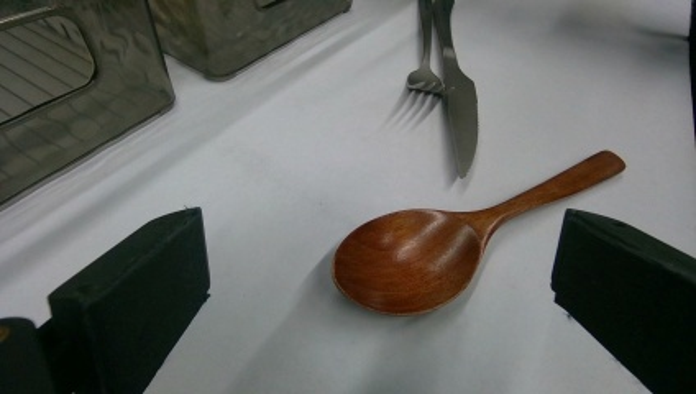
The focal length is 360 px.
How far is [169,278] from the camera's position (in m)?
0.068

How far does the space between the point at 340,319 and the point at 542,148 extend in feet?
0.539

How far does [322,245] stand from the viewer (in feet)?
0.506

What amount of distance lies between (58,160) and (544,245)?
0.730 feet

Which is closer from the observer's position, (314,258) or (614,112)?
(314,258)

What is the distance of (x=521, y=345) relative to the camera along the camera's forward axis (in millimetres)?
138

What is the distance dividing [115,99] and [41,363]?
148mm

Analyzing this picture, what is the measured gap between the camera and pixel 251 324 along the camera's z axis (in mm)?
130

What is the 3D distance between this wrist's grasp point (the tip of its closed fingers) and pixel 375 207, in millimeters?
58

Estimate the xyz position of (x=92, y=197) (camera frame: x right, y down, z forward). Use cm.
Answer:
(-11.1, 0.1, 15.4)

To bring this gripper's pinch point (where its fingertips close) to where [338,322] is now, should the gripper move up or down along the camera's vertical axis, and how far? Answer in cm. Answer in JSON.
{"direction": "down", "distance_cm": 4.0}

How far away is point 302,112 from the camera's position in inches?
8.17

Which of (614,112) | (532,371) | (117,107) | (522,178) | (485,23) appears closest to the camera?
(532,371)

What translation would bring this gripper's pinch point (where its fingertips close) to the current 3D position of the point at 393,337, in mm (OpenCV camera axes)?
(7, 45, 20)

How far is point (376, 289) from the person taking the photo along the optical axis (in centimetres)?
12.8

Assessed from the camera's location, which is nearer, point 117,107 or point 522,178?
point 117,107

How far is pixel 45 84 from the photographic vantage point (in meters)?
0.187

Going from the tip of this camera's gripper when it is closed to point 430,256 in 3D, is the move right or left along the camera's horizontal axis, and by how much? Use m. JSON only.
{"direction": "right", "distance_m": 0.023}

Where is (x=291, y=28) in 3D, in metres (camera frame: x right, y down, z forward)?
(-0.038, -0.114, 0.241)

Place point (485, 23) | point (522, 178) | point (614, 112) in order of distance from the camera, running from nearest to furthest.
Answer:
point (522, 178) → point (614, 112) → point (485, 23)

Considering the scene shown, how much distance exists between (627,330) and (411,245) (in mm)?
77

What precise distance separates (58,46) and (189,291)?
21.9cm

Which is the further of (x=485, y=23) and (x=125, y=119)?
(x=485, y=23)

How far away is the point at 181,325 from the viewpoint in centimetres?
7.3

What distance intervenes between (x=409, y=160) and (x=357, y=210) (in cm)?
4.8

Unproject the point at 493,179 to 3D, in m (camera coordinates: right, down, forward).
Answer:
(0.079, -0.009, 0.193)

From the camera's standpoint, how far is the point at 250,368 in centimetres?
12.1
